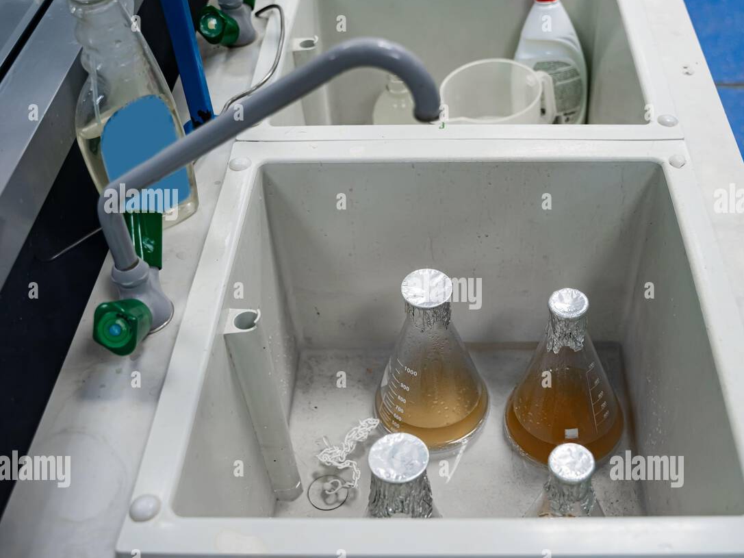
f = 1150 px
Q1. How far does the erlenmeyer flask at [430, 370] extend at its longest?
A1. Approximately 18.4 centimetres

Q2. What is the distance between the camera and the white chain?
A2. Approximately 120.1 centimetres

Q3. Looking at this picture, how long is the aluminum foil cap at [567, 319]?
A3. Approximately 6.3 centimetres

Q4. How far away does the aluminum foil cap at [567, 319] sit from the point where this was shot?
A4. Approximately 108.0 centimetres

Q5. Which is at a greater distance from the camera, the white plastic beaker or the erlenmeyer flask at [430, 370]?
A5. The white plastic beaker

